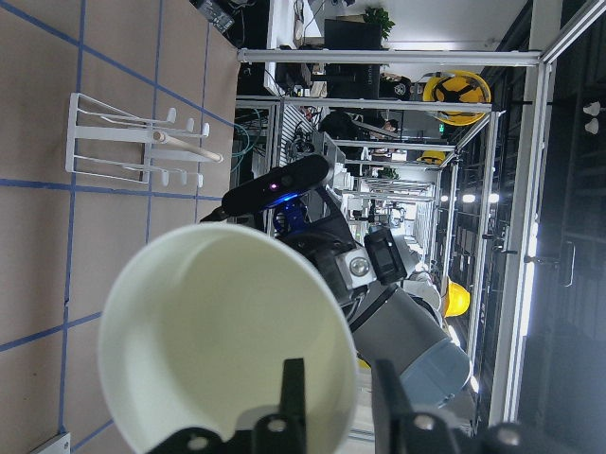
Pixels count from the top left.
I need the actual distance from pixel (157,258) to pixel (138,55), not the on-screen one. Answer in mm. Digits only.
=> 861
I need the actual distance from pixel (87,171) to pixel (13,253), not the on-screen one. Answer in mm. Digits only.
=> 198
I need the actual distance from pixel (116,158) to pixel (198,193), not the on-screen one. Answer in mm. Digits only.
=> 370
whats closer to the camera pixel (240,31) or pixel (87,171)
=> pixel (87,171)
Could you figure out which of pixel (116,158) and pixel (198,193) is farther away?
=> pixel (198,193)
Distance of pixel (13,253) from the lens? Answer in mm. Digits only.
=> 643
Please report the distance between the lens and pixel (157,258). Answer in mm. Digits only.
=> 166
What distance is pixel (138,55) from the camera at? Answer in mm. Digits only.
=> 893
